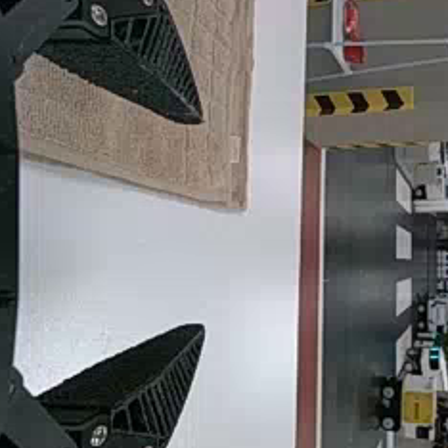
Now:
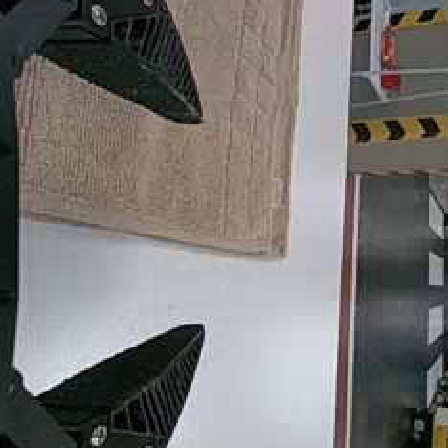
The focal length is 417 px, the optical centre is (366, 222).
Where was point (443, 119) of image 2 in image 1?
[405, 92]
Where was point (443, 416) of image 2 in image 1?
[411, 383]
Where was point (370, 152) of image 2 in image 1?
[333, 124]
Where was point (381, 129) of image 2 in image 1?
[345, 102]
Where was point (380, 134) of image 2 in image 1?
[343, 107]
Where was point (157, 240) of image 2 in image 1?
[125, 184]
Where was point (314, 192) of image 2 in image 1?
[272, 152]
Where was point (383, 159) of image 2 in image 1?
[347, 132]
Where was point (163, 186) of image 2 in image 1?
[128, 135]
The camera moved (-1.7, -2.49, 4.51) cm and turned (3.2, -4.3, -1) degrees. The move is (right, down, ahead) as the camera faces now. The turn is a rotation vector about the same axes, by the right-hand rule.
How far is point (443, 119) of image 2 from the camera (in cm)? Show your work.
In image 1: (405, 92)
Lens distortion: small
Corrected for the turn = (405, 92) rotated by (-3.2, 4.3, 1) degrees = (438, 117)
Shift in x = 438 − 443 = -5 px, too small to triangulate
Depth by eye ≈ 216.8 cm
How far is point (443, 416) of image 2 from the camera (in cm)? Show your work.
In image 1: (411, 383)
Lens distortion: small
Corrected for the turn = (411, 383) rotated by (-3.2, 4.3, 1) degrees = (441, 413)
Shift in y = 413 − 416 = -3 px, too small to triangulate
Depth by eye ≈ 513.4 cm
